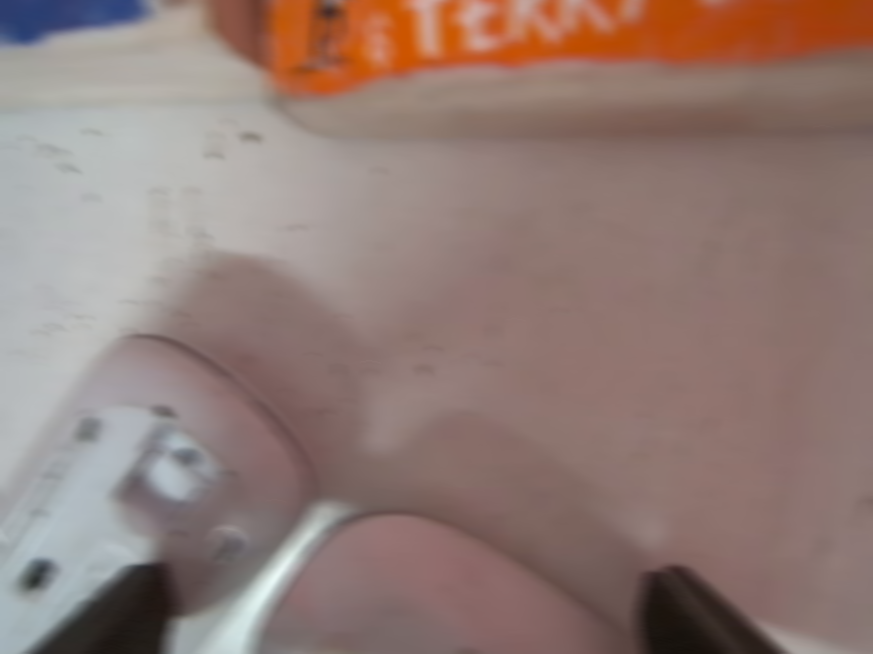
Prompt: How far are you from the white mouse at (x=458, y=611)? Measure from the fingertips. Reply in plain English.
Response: I'd put it at 10mm.

